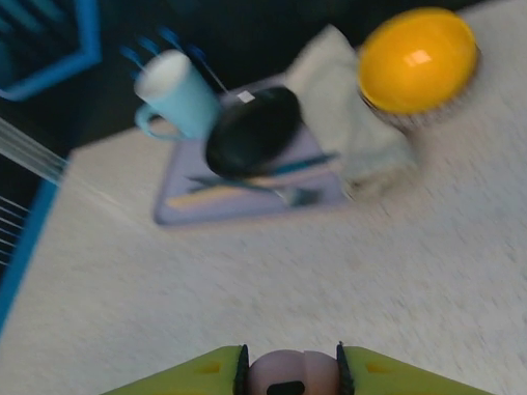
fingertips to the pink earbud (inches)	0.5
